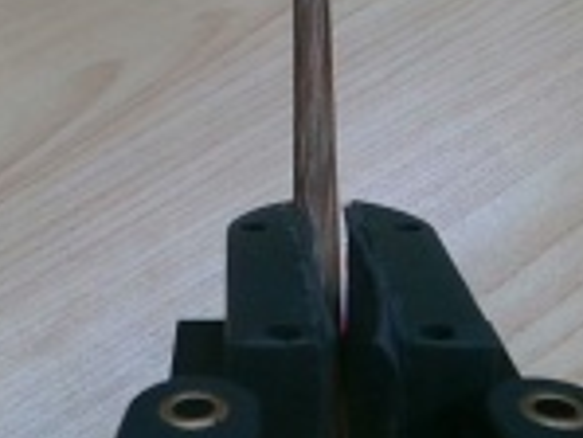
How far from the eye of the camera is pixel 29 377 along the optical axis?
7.25 inches

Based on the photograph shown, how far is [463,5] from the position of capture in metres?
0.259

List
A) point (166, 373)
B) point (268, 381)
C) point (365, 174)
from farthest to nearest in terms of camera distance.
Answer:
point (365, 174) → point (166, 373) → point (268, 381)

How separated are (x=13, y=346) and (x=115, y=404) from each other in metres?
0.028

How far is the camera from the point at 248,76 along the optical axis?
23.8 cm

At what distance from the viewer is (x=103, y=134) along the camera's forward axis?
0.223m

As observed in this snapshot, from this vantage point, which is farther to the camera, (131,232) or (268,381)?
(131,232)

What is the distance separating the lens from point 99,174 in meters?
0.216

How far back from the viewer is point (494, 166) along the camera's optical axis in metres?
0.226

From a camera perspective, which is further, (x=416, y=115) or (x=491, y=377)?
(x=416, y=115)

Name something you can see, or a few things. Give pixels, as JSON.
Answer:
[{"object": "dark wooden stick", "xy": [311, 9]}]

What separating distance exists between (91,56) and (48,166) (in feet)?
0.129

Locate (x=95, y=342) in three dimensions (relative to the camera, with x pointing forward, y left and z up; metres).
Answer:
(0.190, 0.045, -0.028)

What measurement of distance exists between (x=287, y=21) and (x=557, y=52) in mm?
79

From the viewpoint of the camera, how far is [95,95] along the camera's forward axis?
0.753 feet

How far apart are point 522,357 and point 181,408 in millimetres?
139

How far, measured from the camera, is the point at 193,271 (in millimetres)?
202

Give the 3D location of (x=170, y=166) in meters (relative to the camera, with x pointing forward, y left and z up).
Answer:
(0.218, 0.032, 0.014)
